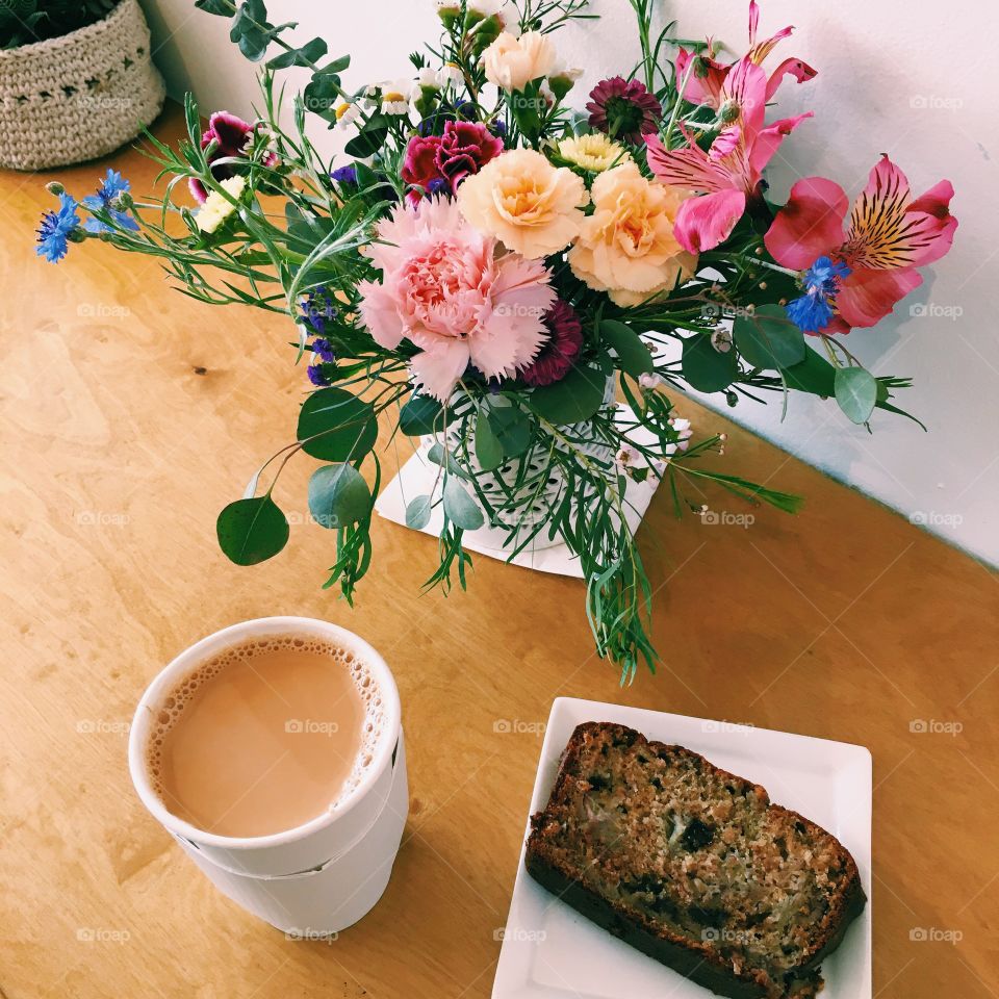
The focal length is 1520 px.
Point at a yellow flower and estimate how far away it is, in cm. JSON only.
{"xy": [631, 238], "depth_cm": 53.0}
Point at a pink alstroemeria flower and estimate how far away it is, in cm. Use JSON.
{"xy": [866, 238], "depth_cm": 54.6}
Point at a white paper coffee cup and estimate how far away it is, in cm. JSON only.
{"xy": [309, 851], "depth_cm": 50.9}
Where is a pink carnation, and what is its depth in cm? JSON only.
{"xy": [453, 296], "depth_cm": 52.2}
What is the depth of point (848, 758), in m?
0.603
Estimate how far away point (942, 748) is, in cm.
63.1
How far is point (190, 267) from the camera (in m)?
0.584
